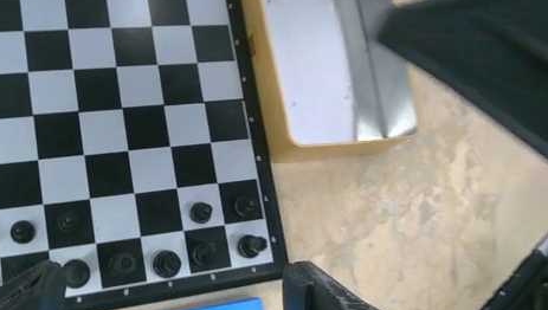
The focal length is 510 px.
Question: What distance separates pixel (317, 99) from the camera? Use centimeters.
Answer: Maybe 44 centimeters.

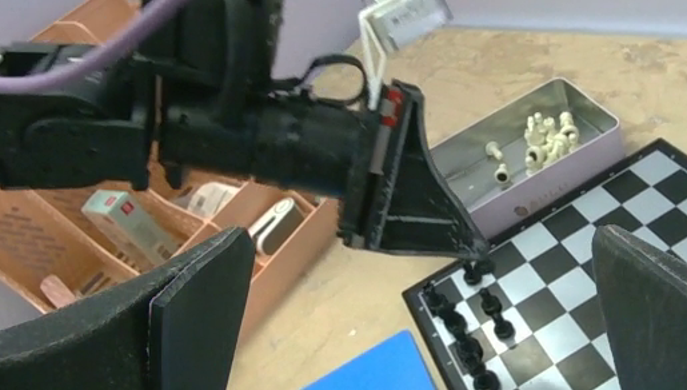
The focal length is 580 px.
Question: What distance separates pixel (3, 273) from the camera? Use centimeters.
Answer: Maybe 68 centimeters.

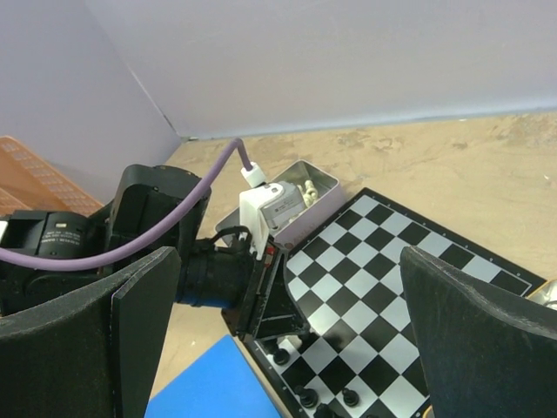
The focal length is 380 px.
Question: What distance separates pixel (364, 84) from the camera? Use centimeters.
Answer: Maybe 69 centimeters.

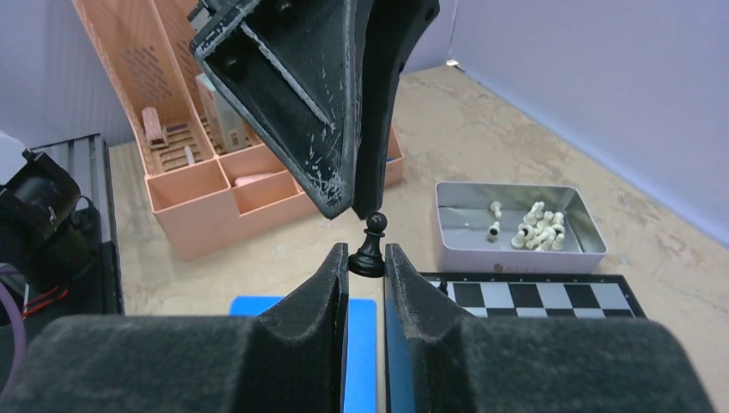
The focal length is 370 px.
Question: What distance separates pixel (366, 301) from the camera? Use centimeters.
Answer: Maybe 42 centimeters.

